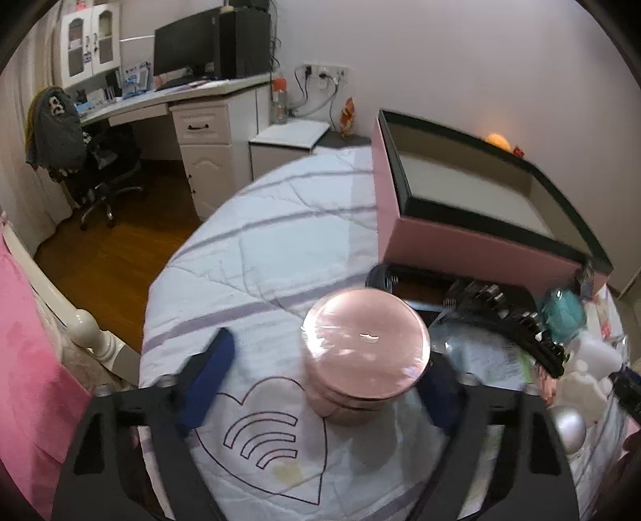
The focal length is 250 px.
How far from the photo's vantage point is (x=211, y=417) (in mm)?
93

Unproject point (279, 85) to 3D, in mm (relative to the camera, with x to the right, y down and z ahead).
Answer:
(-184, -909, 1010)

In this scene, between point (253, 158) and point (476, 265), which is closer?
point (476, 265)

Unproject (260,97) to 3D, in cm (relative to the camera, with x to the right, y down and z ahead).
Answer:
(-26.2, -80.0, 97.5)

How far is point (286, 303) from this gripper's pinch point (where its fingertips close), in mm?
22

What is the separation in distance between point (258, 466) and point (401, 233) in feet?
0.478

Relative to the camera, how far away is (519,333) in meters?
0.092

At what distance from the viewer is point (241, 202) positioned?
0.207m

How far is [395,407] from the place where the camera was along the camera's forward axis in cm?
10.3

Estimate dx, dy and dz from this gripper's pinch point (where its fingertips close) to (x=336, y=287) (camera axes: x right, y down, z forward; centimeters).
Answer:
(1.3, -2.0, 2.1)

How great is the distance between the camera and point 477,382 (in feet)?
0.218

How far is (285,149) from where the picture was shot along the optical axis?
1.018 metres

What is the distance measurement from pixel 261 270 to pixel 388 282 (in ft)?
0.260

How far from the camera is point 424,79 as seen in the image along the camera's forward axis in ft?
2.938

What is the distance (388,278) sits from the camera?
0.144 m

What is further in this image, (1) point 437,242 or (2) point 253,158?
(2) point 253,158

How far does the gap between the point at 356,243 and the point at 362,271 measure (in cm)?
2.7

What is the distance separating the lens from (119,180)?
1262 mm

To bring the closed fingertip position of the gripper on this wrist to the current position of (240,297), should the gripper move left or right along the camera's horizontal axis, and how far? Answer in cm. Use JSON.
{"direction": "left", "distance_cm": 4.3}

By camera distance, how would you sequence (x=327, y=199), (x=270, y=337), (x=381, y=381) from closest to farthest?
1. (x=381, y=381)
2. (x=270, y=337)
3. (x=327, y=199)

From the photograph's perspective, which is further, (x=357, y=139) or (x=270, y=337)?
(x=357, y=139)

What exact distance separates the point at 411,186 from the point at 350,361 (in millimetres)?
223

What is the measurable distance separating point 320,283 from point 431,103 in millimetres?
1327

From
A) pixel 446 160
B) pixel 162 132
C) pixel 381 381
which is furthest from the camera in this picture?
pixel 162 132

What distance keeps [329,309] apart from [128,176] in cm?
197.9

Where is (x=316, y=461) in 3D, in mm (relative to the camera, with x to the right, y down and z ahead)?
(1, 88, 85)

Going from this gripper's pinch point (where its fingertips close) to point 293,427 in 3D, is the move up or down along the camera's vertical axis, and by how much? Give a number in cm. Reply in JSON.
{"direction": "down", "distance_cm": 4.0}
